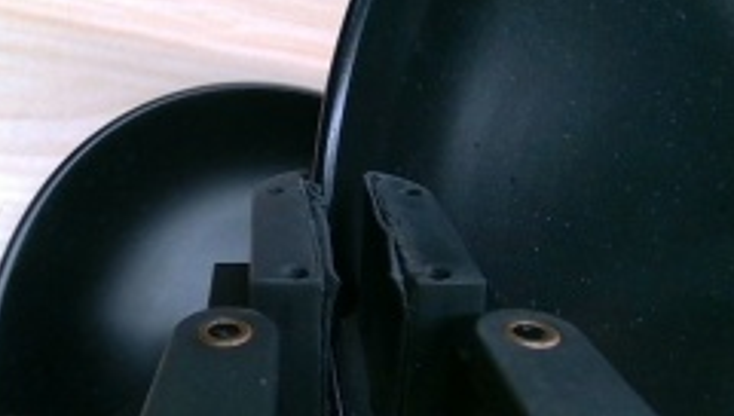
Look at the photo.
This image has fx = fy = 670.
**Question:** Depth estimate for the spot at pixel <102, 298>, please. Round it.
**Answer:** 18 cm

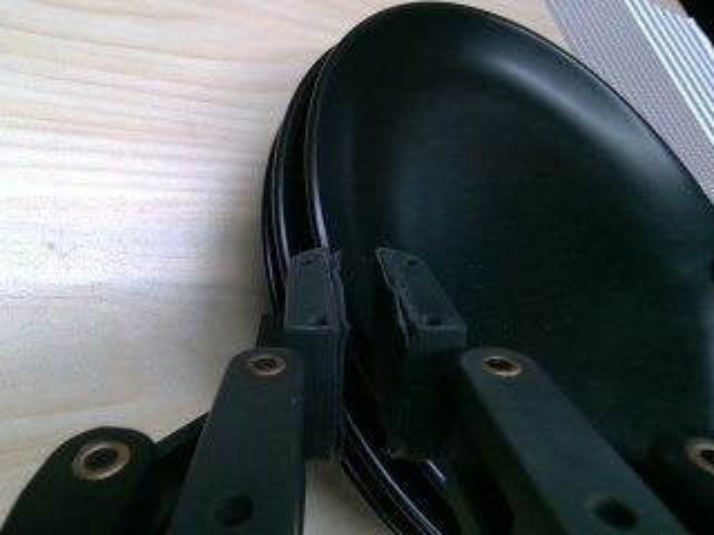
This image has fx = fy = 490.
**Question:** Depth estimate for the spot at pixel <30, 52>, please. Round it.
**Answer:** 14 cm

